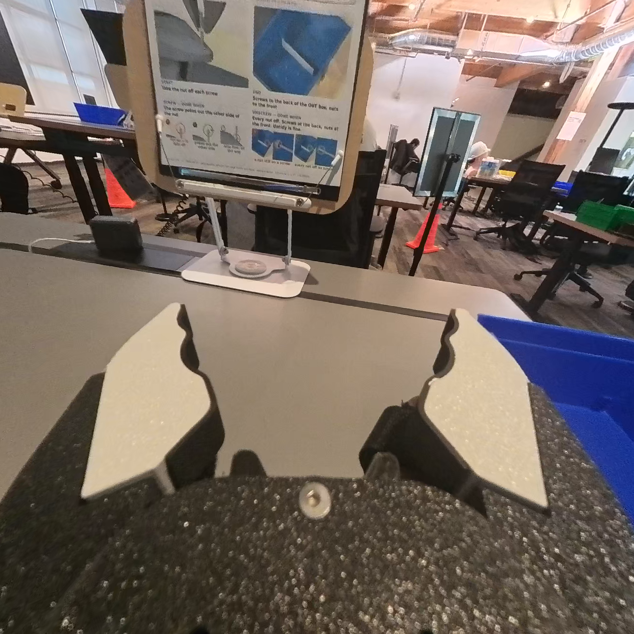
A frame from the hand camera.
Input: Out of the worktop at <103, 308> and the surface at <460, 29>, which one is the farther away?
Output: The surface at <460, 29>
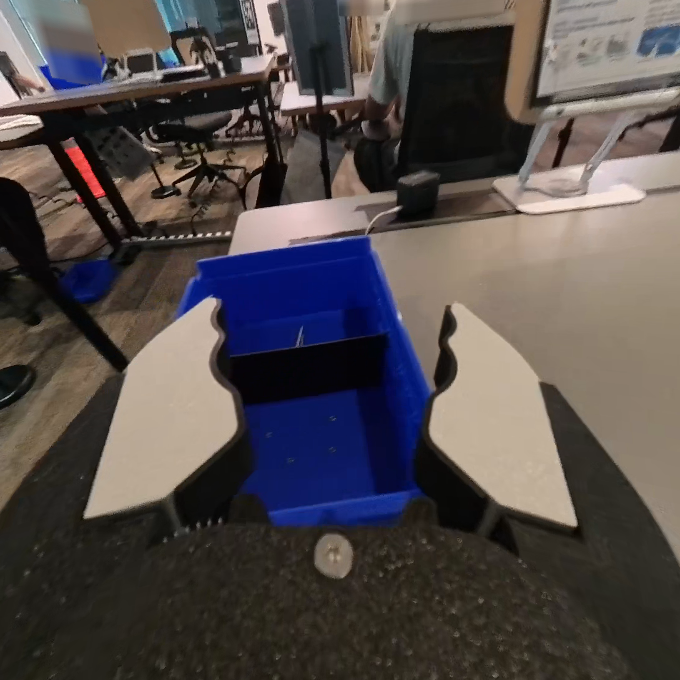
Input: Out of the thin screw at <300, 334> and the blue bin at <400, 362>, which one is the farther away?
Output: The thin screw
